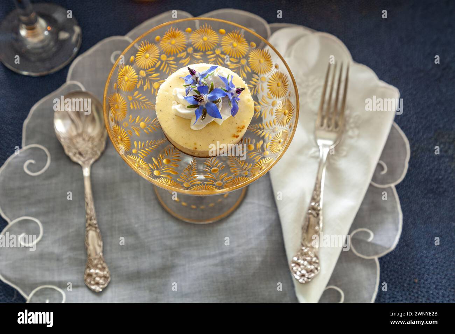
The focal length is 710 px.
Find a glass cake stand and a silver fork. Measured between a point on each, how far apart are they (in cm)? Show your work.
Glass cake stand: pixel (148, 139), depth: about 51.7 cm
Silver fork: pixel (315, 209), depth: about 55.1 cm
Offset across the image: about 13.5 cm
Depth offset = 55.1 - 51.7 = 3.4 cm
Total distance = sqrt(offset across the image^2 + depth offset^2) = sqrt(13.5^2 + 3.4^2) = 13.9 cm
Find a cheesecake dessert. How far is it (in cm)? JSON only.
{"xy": [203, 108], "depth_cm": 48.7}
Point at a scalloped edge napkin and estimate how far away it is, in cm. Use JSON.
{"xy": [348, 151], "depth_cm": 56.8}
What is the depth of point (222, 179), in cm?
50.8
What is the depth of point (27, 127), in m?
0.572
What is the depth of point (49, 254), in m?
0.549
